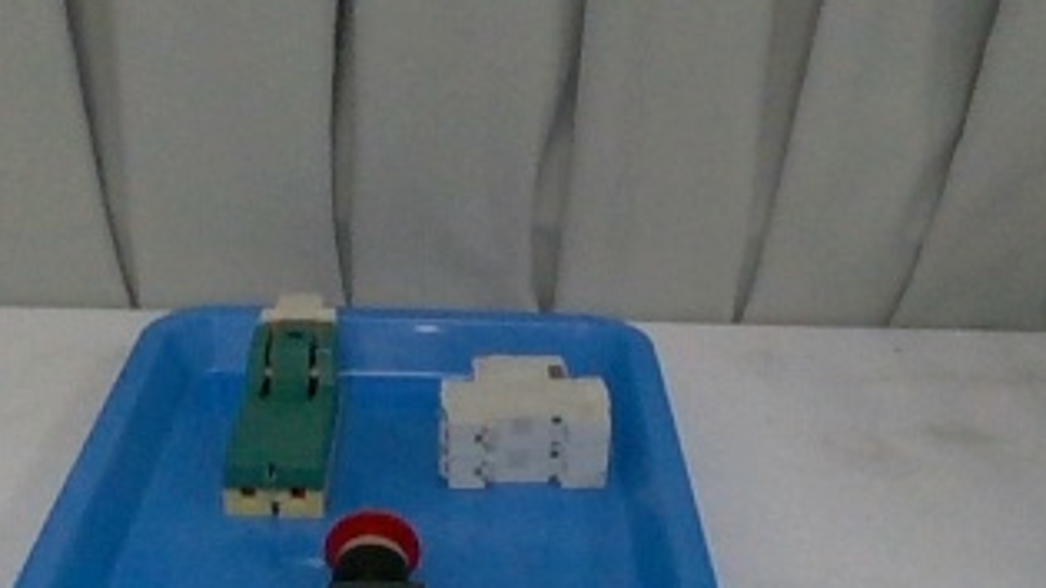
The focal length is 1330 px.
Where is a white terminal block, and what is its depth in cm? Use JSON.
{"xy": [523, 420], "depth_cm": 59.9}
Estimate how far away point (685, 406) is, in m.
0.695
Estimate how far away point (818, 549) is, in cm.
58.8
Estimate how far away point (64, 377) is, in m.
0.715
